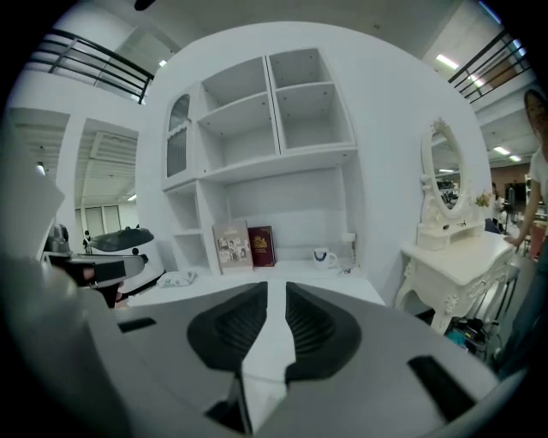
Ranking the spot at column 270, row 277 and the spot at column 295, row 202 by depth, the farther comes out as the spot at column 295, row 202.
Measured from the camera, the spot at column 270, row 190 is 743 mm away.
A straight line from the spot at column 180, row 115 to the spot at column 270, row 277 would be 1041 mm long.
